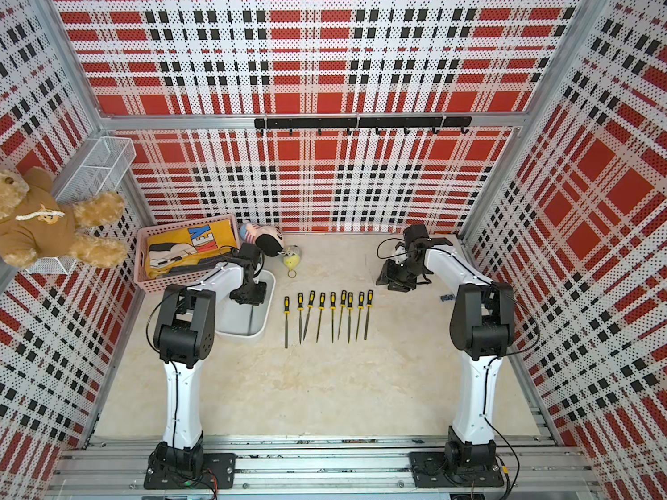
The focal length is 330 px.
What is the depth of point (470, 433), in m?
0.641
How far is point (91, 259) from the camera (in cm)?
64.3
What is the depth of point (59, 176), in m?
0.774
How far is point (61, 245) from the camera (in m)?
0.611
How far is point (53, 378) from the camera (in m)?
0.752
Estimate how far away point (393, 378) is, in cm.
89.7
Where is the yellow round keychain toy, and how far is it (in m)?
(292, 262), 1.107 m
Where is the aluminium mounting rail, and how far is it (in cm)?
(279, 480), 74.3 cm
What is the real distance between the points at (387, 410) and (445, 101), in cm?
84.5
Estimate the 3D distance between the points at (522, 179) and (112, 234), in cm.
125.2
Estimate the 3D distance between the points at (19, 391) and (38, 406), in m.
0.070
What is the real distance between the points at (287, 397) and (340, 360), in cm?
18.0
